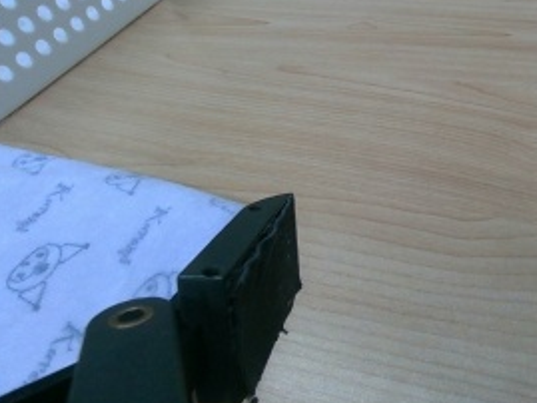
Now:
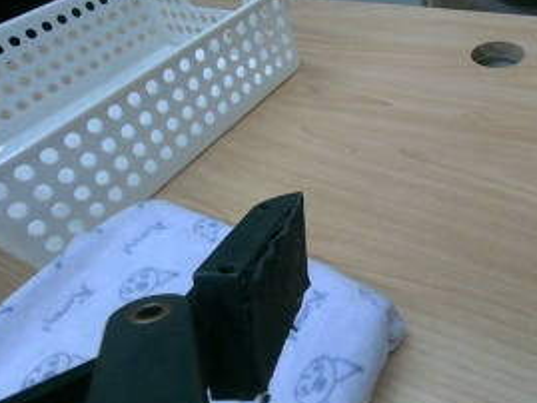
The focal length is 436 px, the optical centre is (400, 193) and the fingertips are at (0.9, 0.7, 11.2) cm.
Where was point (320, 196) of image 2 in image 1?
[184, 121]
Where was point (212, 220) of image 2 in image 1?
[41, 155]
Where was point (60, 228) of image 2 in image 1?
out of view
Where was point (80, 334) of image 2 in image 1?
out of view
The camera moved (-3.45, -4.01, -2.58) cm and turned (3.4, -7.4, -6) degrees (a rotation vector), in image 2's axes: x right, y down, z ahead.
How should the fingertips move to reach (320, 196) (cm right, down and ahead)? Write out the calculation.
Same point in image 1: (184, 121)
Lens distortion: small
With the camera's turn undone = (184, 121) rotated by (-3.4, 7.4, 6) degrees = (258, 132)
Shift in y = 132 − 196 = -64 px
Pixels from centre = 132 − 193 = -61 px
Depth = (focal length × move down − pixels from centre × move ahead) ÷ shift = (436 × (-4.01) − (-61) × (-2.58)) ÷ (-64) = (-1748.36 − 157.38) ÷ (-64) = -1905.74 ÷ (-64) = 29.8 cm
Right of the camera = (x − centre x) × depth ÷ focal length = (320 − 400) × 29.8 ÷ 436 = -5.5 cm
Down from the camera = (y − centre y) × depth ÷ focal length = (196 − 193) × 29.8 ÷ 436 = 0.2 cm
Offset = (right, down, depth) − fingertips = (-5.5, 0.2, 29.8) − (0.9, 0.7, 11.2) = (-6.4, -0.5, 18.6) cm
Would the fingertips close on that exact spot? no
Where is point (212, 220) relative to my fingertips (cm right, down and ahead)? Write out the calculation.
Same point in image 1: (41, 155)
Lens distortion: small
With the camera's turn undone = (41, 155) rotated by (-3.4, 7.4, 6) degrees = (132, 152)
Shift in x = 132 − 212 = -80 px
Pixels from centre = 132 − 400 = -268 px
Depth = (focal length × move right − pixels from centre × move ahead) ÷ shift = (436 × (-3.45) − (-268) × (-2.58)) ÷ (-80) = (-1504.2 − 691.44) ÷ (-80) = -2195.64 ÷ (-80) = 27.4 cm
Right of the camera = (x − centre x) × depth ÷ focal length = (212 − 400) × 27.4 ÷ 436 = -11.8 cm
Down from the camera = (y − centre y) × depth ÷ focal length = (220 − 193) × 27.4 ÷ 436 = 1.7 cm
Offset = (right, down, depth) − fingertips = (-11.8, 1.7, 27.4) − (0.9, 0.7, 11.2) = (-12.7, 1.0, 16.2) cm
Would the fingertips close on that exact spot? no
